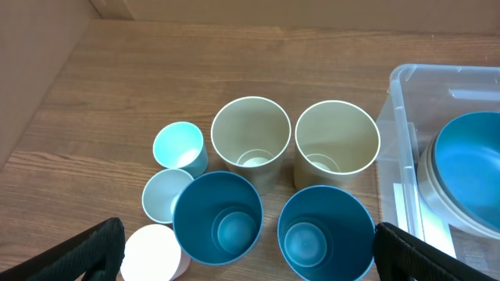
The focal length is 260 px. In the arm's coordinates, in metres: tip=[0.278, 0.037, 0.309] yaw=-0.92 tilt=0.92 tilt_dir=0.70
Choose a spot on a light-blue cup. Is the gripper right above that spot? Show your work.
Light-blue cup: at (325, 222)
Where the gripper would land: (263, 258)
Offset right in the image ≈ 0.084 m
Offset up in the image ≈ 0.043 m
Image right, in the arm's axes = (cos(yaw), sin(yaw)) = (cos(-0.92), sin(-0.92)) = (0.606, -0.796)
Image up, in the arm's axes = (-sin(yaw), cos(yaw)) = (0.796, 0.606)
Move = offset right × image right + offset up × image up = 0.084 × (0.606, -0.796) + 0.043 × (0.796, 0.606) = (0.085, -0.041) m
New position = tip + move = (0.278, 0.037) + (0.085, -0.041) = (0.363, -0.004) m
Distance to move = √(0.085² + (-0.041)²) = 0.094 m
Lined up (within 0.02 m)? 0.094 ≥ 0.02, so no
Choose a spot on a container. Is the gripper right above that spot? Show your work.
Container: at (436, 93)
Where the gripper would land: (263, 258)
Offset right in the image ≈ 0.262 m
Offset up in the image ≈ 0.222 m
Image right, in the arm's axes = (cos(yaw), sin(yaw)) = (cos(-0.92), sin(-0.92)) = (0.606, -0.796)
Image up, in the arm's axes = (-sin(yaw), cos(yaw)) = (0.796, 0.606)
Move = offset right × image right + offset up × image up = 0.262 × (0.606, -0.796) + 0.222 × (0.796, 0.606) = (0.335, -0.074) m
New position = tip + move = (0.278, 0.037) + (0.335, -0.074) = (0.613, -0.037) m
Distance to move = √(0.335² + (-0.074)²) = 0.343 m
Lined up (within 0.02 m)? 0.343 ≥ 0.02, so no
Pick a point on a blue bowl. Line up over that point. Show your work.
Blue bowl: at (466, 159)
Where the gripper would land: (263, 258)
Offset right in the image ≈ 0.314 m
Offset up in the image ≈ 0.138 m
Image right, in the arm's axes = (cos(yaw), sin(yaw)) = (cos(-0.92), sin(-0.92)) = (0.606, -0.796)
Image up, in the arm's axes = (-sin(yaw), cos(yaw)) = (0.796, 0.606)
Move = offset right × image right + offset up × image up = 0.314 × (0.606, -0.796) + 0.138 × (0.796, 0.606) = (0.300, -0.166) m
New position = tip + move = (0.278, 0.037) + (0.300, -0.166) = (0.578, -0.129) m
Distance to move = √(0.300² + (-0.166)²) = 0.343 m
Lined up to begin with (within 0.02 m)? 0.343 ≥ 0.02, so no
